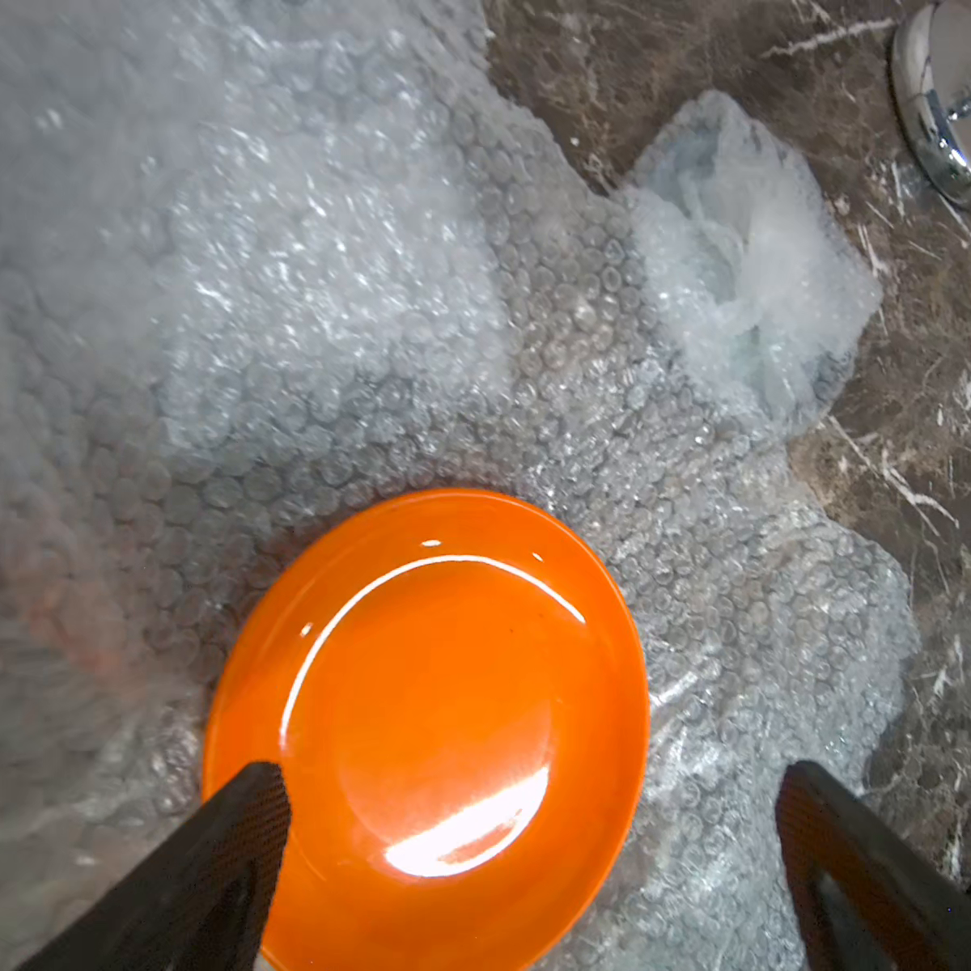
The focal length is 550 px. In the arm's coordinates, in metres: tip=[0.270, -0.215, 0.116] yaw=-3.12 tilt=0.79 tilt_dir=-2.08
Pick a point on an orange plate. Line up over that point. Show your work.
Orange plate: at (434, 679)
Where the gripper would land: (391, 697)
Offset right in the picture ≈ 0.016 m
Offset up in the picture ≈ 0.005 m
Picture right, in the arm's axes = (cos(yaw), sin(yaw)) = (cos(-3.12), sin(-3.12)) = (-1.000, -0.022)
Picture up, in the arm's axes = (-sin(yaw), cos(yaw)) = (0.022, -1.000)
Move = offset right * picture right + offset up * picture up = 0.016 * (-1.000, -0.022) + 0.005 * (0.022, -1.000) = (-0.016, -0.005) m
New position = tip + move = (0.270, -0.215) + (-0.016, -0.005) = (0.254, -0.220) m
Distance to move = sqrt((-0.016)^2 + (-0.005)^2) = 0.017 m
Lined up before moving (within 0.02 m)? 0.017 < 0.02, so yes
